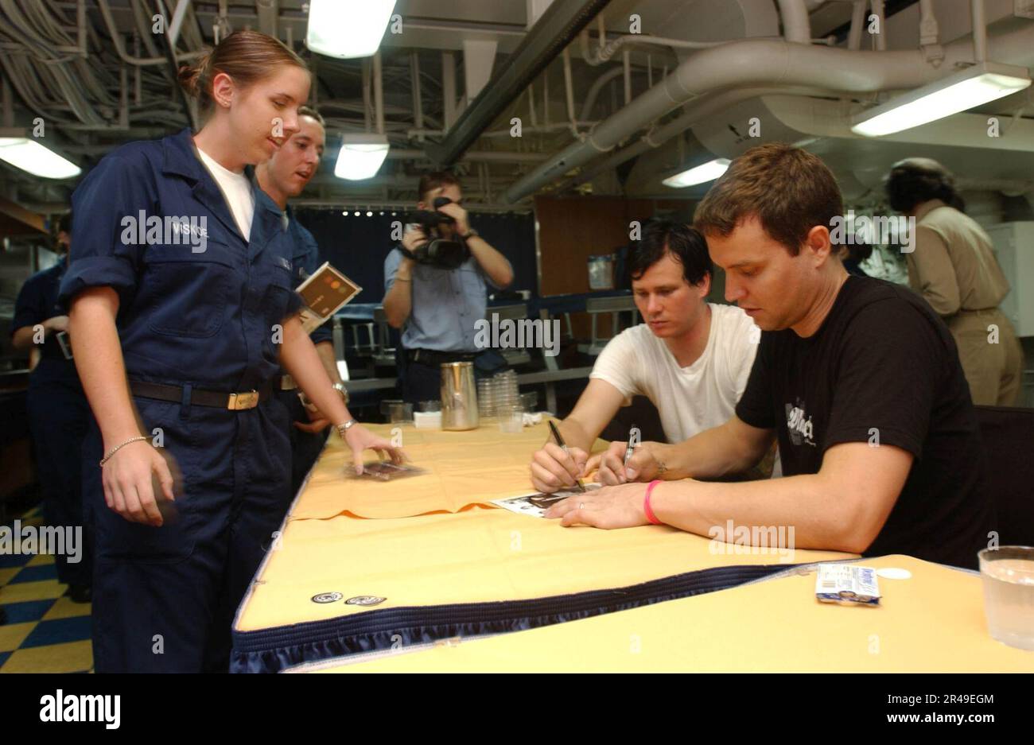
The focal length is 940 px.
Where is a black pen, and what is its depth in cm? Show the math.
Location: (565, 449)
Opposite edges: (549, 420), (583, 490)
Span in pixels = √((583 − 549)² + (490 − 420)²) = 78 px
True span ≈ 12.8 cm
Depth = focal length × true span / span in pixels = 940 × 12.8 / 78 = 154.3 cm
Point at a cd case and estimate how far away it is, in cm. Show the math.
Location: (385, 471)
Opposite edges: (345, 471), (426, 471)
Span in pixels = 426 − 345 = 81 px
True span ≈ 13.7 cm
Depth = focal length × true span / span in pixels = 940 × 13.7 / 81 = 159.0 cm
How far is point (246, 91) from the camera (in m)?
1.427
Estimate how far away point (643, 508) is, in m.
1.254
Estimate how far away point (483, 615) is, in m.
1.036
